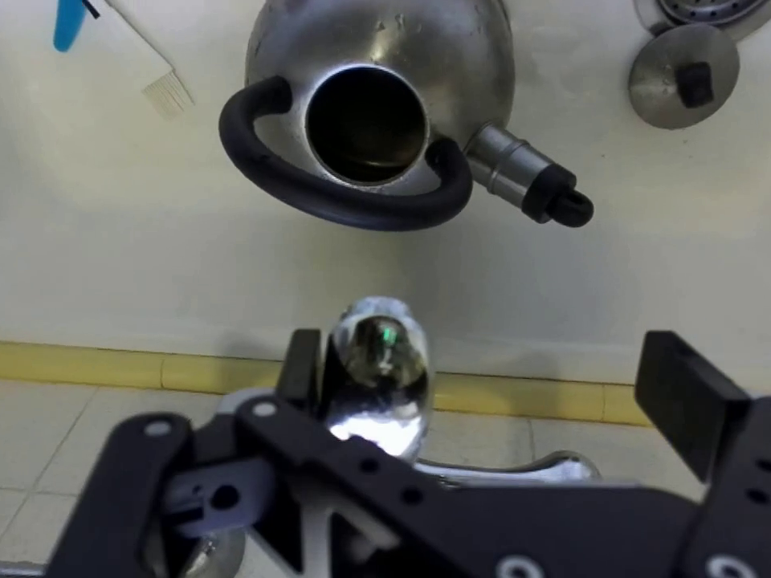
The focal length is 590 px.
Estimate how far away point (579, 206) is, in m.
0.346
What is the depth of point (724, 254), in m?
0.480
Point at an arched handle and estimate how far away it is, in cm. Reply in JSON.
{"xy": [337, 203], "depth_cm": 27.4}
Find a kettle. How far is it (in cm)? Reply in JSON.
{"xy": [362, 131], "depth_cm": 37.7}
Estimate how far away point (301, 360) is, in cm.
13.7
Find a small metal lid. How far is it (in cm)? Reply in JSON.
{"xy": [683, 75], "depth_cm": 41.2}
